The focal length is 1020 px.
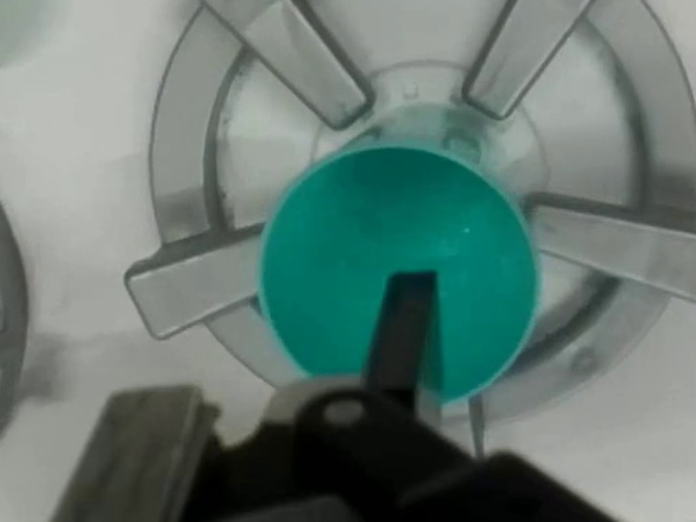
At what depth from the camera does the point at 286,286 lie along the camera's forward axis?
219 mm

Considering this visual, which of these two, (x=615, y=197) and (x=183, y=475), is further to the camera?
(x=615, y=197)

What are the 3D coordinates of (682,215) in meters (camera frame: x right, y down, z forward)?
(0.079, -0.011, 0.233)

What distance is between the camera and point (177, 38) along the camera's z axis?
0.255 metres

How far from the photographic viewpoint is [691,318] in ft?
0.839

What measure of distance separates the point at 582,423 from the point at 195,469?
0.180m

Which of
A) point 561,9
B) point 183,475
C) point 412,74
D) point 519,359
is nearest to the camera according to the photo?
point 183,475

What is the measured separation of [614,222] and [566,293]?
0.033 m

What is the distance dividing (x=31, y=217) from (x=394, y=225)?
10.5 centimetres

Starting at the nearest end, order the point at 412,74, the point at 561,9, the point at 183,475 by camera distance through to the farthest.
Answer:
the point at 183,475 < the point at 561,9 < the point at 412,74

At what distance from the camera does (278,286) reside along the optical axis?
21.8 cm

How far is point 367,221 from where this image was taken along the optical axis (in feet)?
0.717

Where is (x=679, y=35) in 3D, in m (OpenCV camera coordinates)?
(0.079, -0.054, 0.234)

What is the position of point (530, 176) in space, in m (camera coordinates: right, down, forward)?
(0.044, -0.020, 0.244)

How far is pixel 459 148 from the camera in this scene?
9.52 inches

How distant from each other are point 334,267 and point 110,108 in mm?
79

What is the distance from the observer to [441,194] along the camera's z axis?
0.214 metres

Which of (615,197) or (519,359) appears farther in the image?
(519,359)

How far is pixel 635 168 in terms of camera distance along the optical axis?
240mm

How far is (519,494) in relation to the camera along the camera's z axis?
0.305 ft

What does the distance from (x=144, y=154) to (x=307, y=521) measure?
0.176 m

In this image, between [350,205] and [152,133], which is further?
[152,133]

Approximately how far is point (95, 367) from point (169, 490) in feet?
0.620
